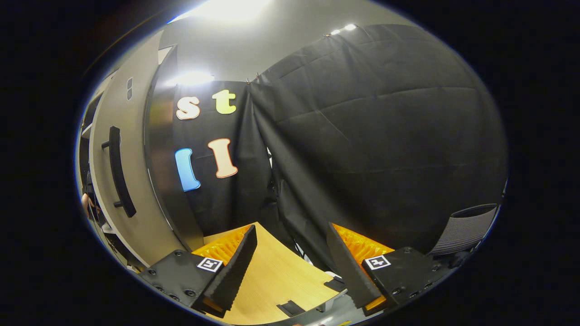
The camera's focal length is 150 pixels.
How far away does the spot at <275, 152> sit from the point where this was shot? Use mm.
Around 959mm.
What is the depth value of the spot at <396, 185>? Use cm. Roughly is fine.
Approximately 45cm.
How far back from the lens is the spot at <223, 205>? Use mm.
Approximately 885mm.
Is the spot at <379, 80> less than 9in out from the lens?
nope
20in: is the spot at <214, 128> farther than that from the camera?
yep
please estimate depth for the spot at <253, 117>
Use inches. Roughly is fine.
The camera is 43in from the spot at <253, 117>.
